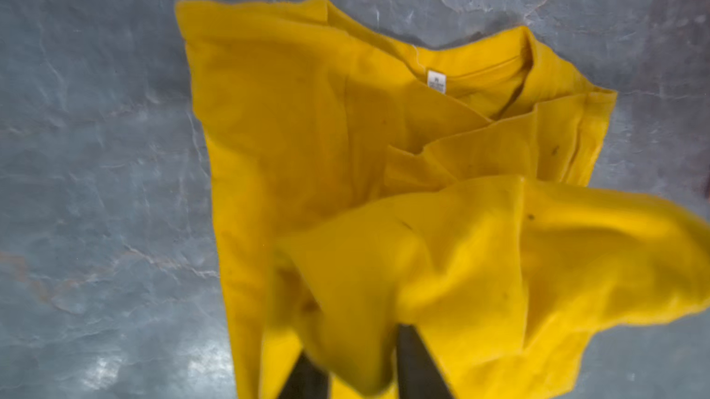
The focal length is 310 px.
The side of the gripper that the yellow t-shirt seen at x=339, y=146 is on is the left.
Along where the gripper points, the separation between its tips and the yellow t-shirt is 84 millimetres.
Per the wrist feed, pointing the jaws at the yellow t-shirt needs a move up.
